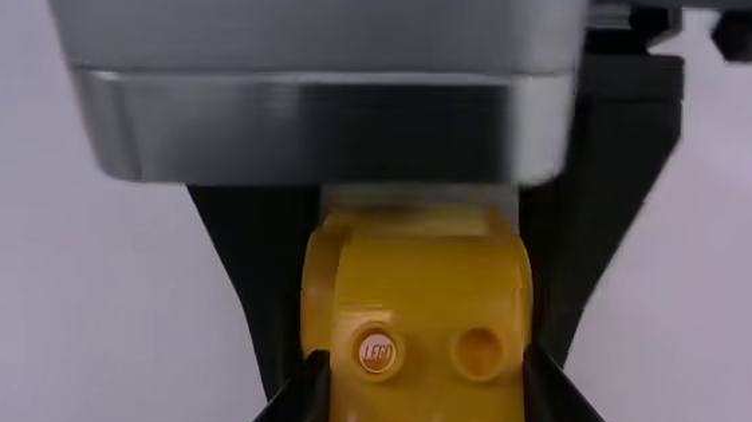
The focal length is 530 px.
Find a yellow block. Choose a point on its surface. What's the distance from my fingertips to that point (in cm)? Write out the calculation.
Where the fingertips would meet: at (430, 379), depth ≈ 9.5 cm
Yellow block: at (417, 298), depth ≈ 8.8 cm
Forward = object depth - fingertip depth = 8.8 - 9.5 = -0.7 cm
Right of the fingertips ≈ -0.2 cm
Down from the fingertips ≈ -1.6 cm
Distance = sqrt(forward^2 + right^2 + down^2) = sqrt((-0.7)^2 + (-0.2)^2 + (-1.6)^2) = 1.8 cm
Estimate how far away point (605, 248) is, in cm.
11.1
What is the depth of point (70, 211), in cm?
16.0
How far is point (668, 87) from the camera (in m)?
0.097
